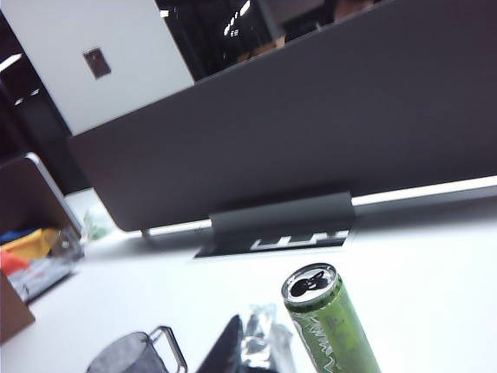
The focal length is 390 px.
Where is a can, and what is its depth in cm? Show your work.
Pixel: (334, 322)
Edges: (301, 337), (355, 313)
Size in pixels = √((355 - 301)² + (337 - 313)²) = 59 px
Real size ≈ 5.2 cm
Distance = focal length × real size / size in pixels = 390 × 5.2 / 59 = 34.4 cm
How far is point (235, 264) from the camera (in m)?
0.764
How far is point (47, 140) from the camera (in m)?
3.338
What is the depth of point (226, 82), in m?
0.757
